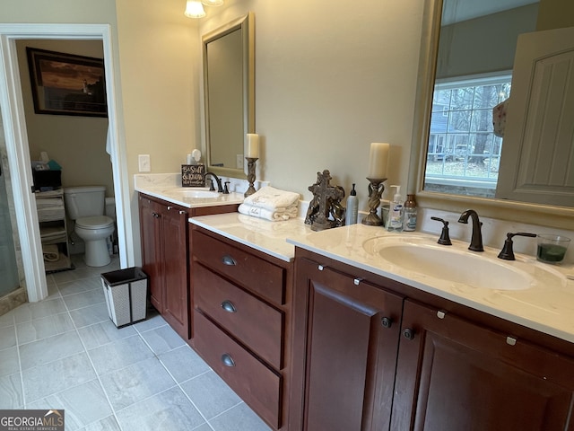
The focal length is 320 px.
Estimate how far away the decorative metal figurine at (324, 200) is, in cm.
153.9
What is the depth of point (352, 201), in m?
1.478
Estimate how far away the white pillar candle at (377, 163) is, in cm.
134.0
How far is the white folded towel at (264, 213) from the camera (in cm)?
179.9
